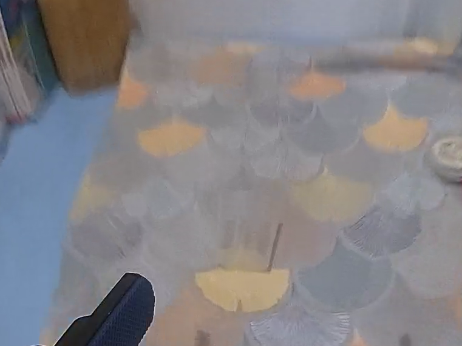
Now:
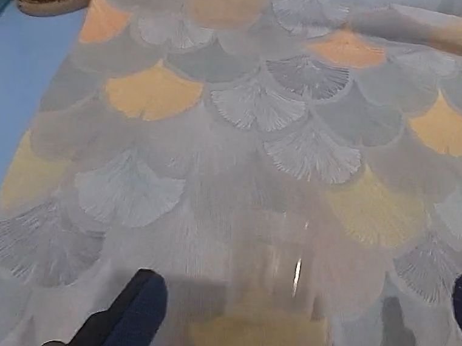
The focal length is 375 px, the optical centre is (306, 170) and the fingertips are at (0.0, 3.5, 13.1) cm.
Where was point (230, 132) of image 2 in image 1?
[224, 156]
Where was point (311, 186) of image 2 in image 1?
[282, 184]
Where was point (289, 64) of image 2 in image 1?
[267, 104]
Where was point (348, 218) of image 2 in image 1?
[308, 203]
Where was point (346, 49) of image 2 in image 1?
[311, 85]
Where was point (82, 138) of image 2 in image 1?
[125, 173]
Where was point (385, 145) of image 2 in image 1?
[343, 150]
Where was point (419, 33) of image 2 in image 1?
[372, 60]
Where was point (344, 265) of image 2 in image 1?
[304, 234]
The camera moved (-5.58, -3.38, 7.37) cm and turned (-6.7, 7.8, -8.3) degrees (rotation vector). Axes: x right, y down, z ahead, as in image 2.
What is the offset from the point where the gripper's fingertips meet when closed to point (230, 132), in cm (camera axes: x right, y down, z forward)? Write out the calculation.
Same point in image 1: (224, 156)
Lens distortion: small
With the camera's turn undone = (224, 156) rotated by (6.7, -7.8, 8.3) degrees = (173, 94)
Disparity in x = 173 - 230 = -57 px
Pixels from centre = 173 - 306 = -133 px
Depth = (focal length * move right - pixels from centre * move ahead) / disparity = (375 * (-5.58) - (-133) * 7.37) / (-57) = (-2092.5 - (-980.21)) / (-57) = -1112.29 / (-57) = 19.5 cm
Right of the camera = (x - centre x) * depth / focal length = (230 - 306) * 19.5 / 375 = -4.0 cm
Down from the camera = (y - centre y) * depth / focal length = (132 - 170) * 19.5 / 375 = -2.0 cm
Offset = (right, down, depth) - fingertips = (-4.0, -2.0, 19.5) - (0.0, 3.5, 13.1) = (-4.0, -5.5, 6.4) cm
If I closed now, would that point be between the fingertips? no
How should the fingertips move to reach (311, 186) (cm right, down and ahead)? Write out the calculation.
Same point in image 1: (282, 184)
Lens distortion: small
With the camera's turn undone = (282, 184) rotated by (6.7, -7.8, 8.3) degrees = (231, 133)
Disparity in x = 231 - 311 = -80 px
Pixels from centre = 231 - 306 = -75 px
Depth = (focal length * move right - pixels from centre * move ahead) / disparity = (375 * (-5.58) - (-75) * 7.37) / (-80) = (-2092.5 - (-552.75)) / (-80) = -1539.75 / (-80) = 19.2 cm
Right of the camera = (x - centre x) * depth / focal length = (311 - 306) * 19.2 / 375 = 0.3 cm
Down from the camera = (y - centre y) * depth / focal length = (186 - 170) * 19.2 / 375 = 0.8 cm
Offset = (right, down, depth) - fingertips = (0.3, 0.8, 19.2) - (0.0, 3.5, 13.1) = (0.3, -2.7, 6.1) cm
If I closed now, would that point be between the fingertips? no
